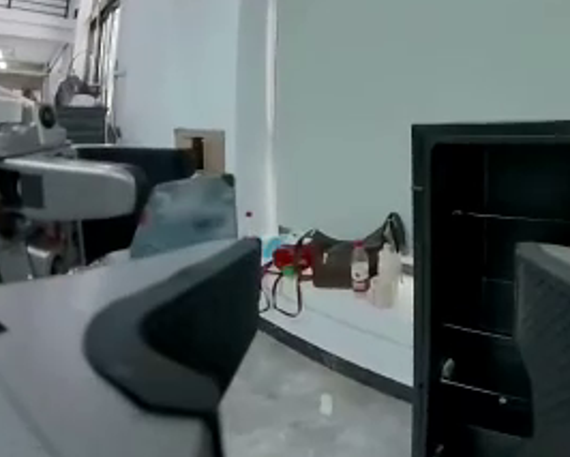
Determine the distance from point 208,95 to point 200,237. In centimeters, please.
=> About 76.6 centimeters.
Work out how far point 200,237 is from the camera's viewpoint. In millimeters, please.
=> Somewhere near 1566 millimeters.
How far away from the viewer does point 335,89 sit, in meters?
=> Point 335,89 sits about 1.311 meters away.
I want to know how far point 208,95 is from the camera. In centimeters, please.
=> Approximately 173.5 centimeters.
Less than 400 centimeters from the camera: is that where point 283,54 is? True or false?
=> True
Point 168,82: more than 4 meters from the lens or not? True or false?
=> False
